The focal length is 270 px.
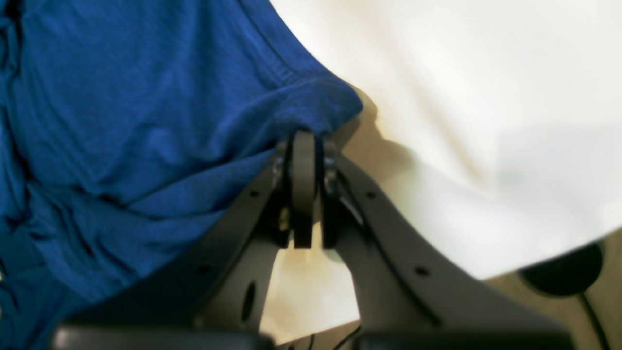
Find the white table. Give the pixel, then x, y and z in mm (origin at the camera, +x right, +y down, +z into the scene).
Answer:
(485,121), at (80, -25, 122)

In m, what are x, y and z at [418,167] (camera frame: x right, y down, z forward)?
(0.056, -0.004, 0.138)

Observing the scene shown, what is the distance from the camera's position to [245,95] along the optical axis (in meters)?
0.146

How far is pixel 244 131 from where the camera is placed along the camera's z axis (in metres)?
0.144

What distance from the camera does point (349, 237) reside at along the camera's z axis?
0.276 feet

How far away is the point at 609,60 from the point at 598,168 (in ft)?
0.144

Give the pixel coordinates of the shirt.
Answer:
[121, 121]

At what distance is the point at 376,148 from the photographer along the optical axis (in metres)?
0.144

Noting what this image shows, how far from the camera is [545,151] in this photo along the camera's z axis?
0.117 meters

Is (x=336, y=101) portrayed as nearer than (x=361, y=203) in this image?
No

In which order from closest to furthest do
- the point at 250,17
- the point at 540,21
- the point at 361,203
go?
1. the point at 361,203
2. the point at 540,21
3. the point at 250,17

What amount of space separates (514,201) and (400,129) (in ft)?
0.209

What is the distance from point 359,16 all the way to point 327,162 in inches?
3.19

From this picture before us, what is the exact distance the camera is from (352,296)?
175mm

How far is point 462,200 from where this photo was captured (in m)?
0.135

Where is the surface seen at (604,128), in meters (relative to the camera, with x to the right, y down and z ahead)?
(0.121, -0.019, 0.107)

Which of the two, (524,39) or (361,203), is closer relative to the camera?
(361,203)

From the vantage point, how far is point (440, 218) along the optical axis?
14.2 cm

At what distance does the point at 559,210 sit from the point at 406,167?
0.070 meters
